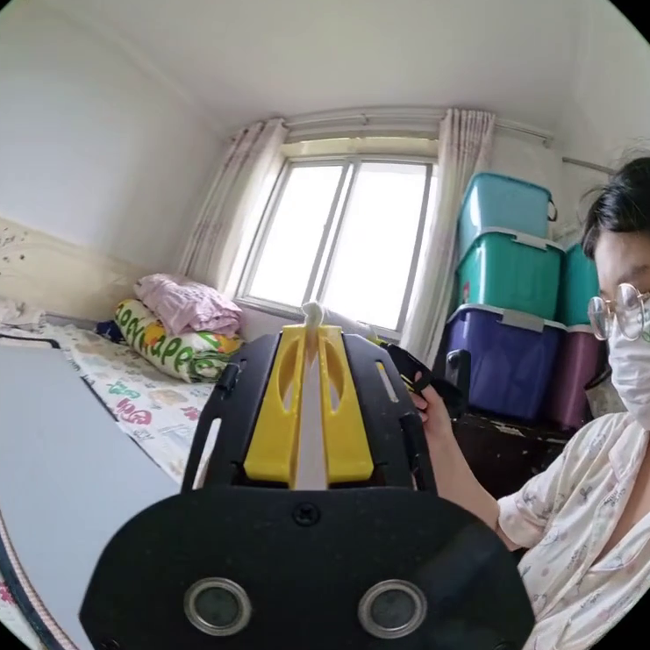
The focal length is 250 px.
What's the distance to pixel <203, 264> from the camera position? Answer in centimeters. 289.4 centimeters
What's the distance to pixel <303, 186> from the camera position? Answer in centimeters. 311.7 centimeters
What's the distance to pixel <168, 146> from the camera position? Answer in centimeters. 250.6 centimeters
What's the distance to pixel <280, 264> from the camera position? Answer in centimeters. 308.0 centimeters
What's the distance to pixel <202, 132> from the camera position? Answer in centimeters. 286.3 centimeters
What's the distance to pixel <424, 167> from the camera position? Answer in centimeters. 252.5 centimeters
